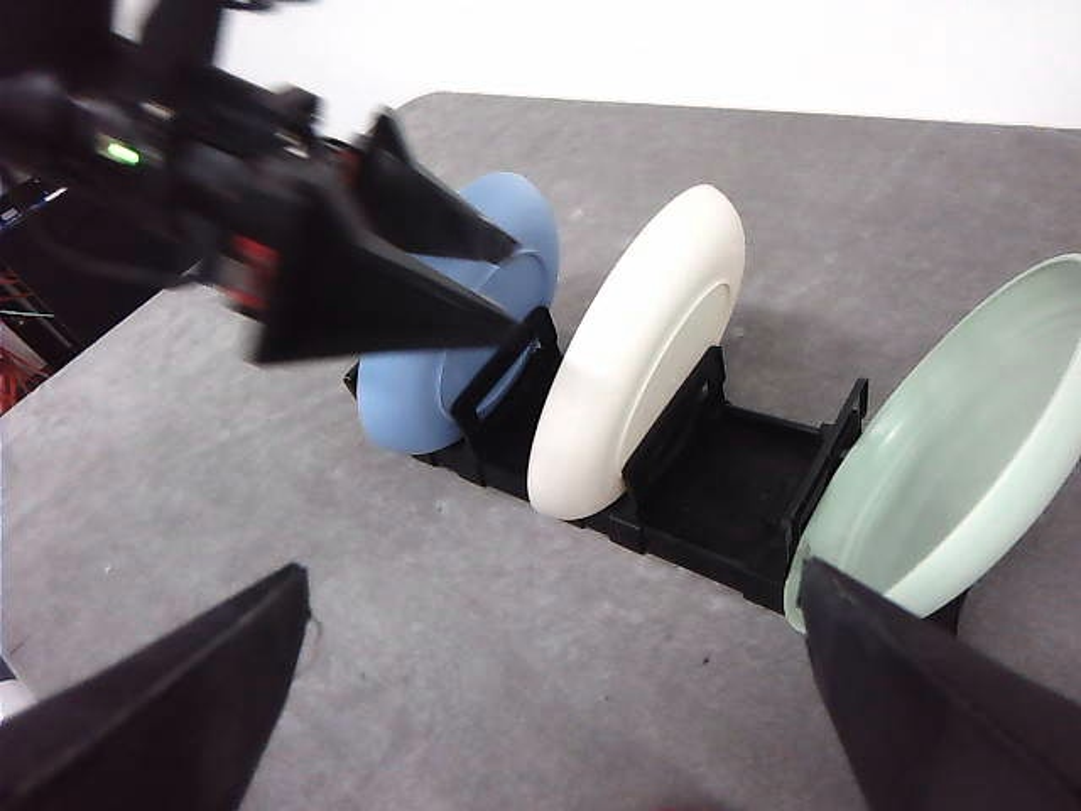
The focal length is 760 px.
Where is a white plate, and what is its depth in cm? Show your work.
Location: (662, 304)
Edge pixels: (536, 507), (730, 204)
Span in pixels = sqrt((730 - 536)^2 + (507 - 204)^2) = 360 px
True span ≈ 18.2 cm
Depth = focal length * true span / span in pixels = 760 * 18.2 / 360 = 38.4 cm
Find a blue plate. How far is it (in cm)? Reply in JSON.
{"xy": [407, 389], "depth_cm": 44.1}
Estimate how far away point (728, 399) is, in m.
0.524
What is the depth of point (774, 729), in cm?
37.3
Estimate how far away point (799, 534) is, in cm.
39.9
